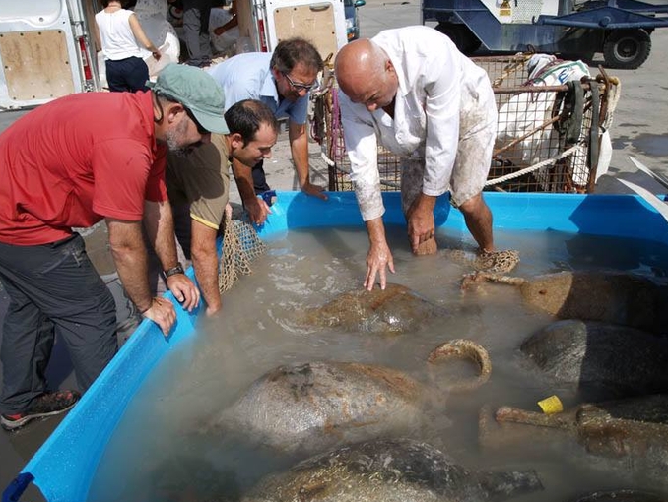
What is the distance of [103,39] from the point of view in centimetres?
677

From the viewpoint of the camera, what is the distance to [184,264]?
4.74 m

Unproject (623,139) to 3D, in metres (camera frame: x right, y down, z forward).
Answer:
(3.58, -1.39, 7.16)

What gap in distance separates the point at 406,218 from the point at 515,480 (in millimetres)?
2628

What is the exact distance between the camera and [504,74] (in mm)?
6313

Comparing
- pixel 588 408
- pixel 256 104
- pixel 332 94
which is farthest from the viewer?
pixel 332 94

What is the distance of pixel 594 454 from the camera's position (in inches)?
99.8

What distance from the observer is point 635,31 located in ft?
34.2

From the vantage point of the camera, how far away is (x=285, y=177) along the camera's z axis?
658 cm

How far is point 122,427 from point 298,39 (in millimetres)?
2761

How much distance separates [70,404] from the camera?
10.7 feet

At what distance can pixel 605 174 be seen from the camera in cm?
611

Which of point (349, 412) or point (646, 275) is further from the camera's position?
point (646, 275)

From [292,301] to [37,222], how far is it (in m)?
1.75

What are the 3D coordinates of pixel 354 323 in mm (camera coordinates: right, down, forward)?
(123, 443, 3526)

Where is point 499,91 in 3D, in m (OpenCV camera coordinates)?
(1.36, -1.32, 4.77)

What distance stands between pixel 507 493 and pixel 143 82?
633 centimetres

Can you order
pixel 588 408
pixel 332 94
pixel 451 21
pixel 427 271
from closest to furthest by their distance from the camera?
1. pixel 588 408
2. pixel 427 271
3. pixel 332 94
4. pixel 451 21

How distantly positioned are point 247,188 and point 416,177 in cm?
132

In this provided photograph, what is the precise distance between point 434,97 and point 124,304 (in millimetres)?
2690

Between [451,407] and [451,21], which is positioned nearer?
[451,407]

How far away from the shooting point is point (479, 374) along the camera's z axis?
310 centimetres

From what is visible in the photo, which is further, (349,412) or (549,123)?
(549,123)
